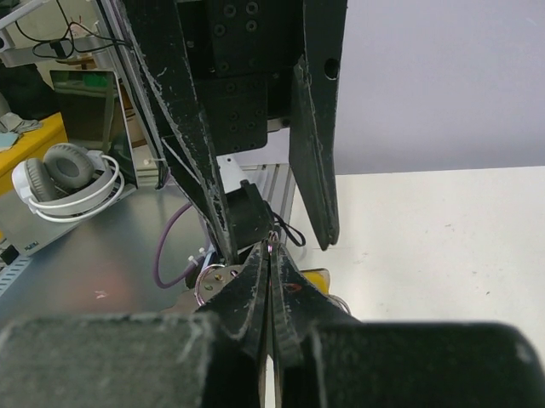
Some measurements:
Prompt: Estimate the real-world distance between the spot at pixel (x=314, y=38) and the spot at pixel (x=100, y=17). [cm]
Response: 62.5 centimetres

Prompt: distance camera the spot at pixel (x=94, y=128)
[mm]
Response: 812 millimetres

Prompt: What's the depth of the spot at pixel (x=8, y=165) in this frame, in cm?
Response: 212.5 centimetres

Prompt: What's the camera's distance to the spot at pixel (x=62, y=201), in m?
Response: 0.680 metres

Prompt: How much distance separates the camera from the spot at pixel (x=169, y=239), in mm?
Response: 648 millimetres

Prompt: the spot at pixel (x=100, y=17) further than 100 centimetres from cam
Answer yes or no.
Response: no

